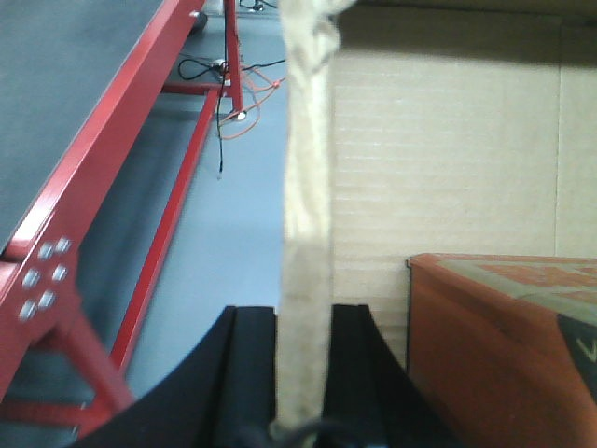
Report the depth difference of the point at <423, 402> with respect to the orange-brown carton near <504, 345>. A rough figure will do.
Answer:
-112 mm
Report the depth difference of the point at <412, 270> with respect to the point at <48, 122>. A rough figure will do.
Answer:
-467 mm
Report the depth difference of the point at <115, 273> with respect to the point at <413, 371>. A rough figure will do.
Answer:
831 mm
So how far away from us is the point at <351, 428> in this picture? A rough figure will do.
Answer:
73 mm
